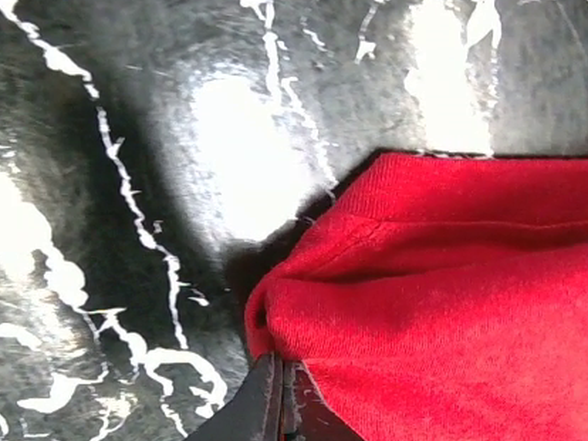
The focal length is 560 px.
Prompt: what sideways move puts the gripper in line with the red cloth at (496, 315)? Measure in cm.
Response: right: 5.8 centimeters

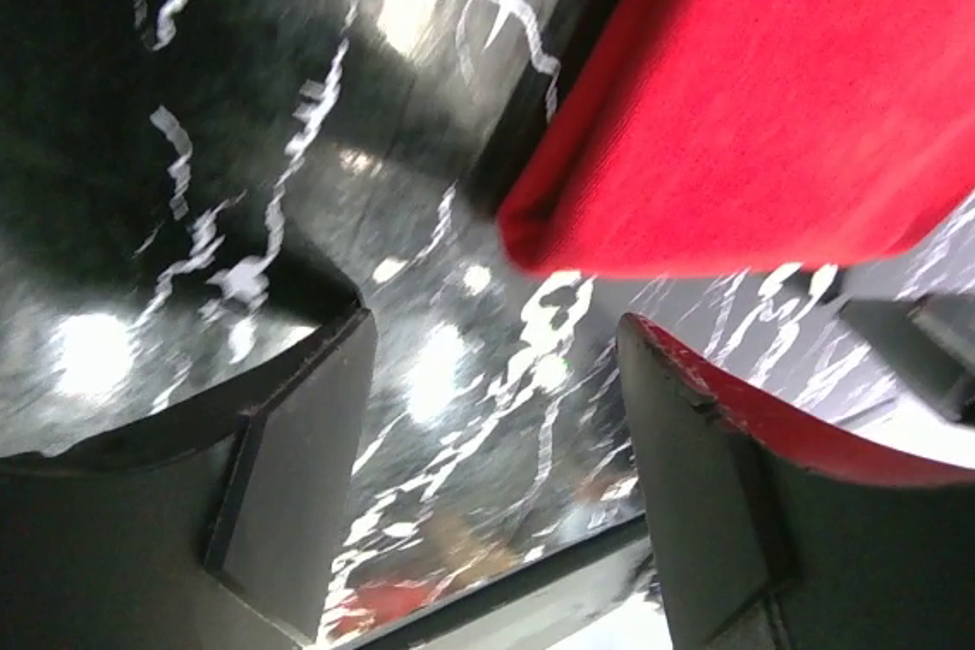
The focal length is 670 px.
Prompt: what sideways move puts the gripper in line with the red cloth at (819, 61)? Measure in cm.
Response: right: 7.7 centimeters

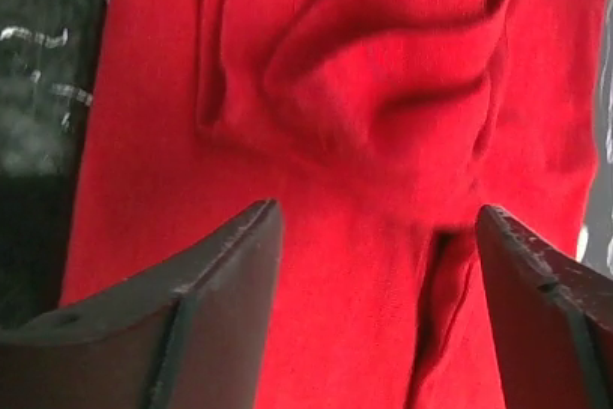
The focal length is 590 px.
Prompt: what sideways move puts the gripper in line with the red cloth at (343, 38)? Measure in cm.
Response: left: 1.1 centimeters

